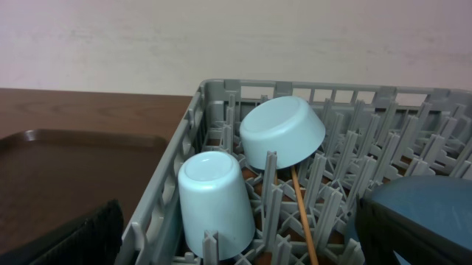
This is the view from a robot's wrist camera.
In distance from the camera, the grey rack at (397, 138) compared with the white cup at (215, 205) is farther.
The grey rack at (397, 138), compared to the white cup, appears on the right side in the image.
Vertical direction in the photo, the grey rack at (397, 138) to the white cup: down.
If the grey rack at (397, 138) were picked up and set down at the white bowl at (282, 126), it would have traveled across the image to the left.
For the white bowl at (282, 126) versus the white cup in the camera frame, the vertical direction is up.
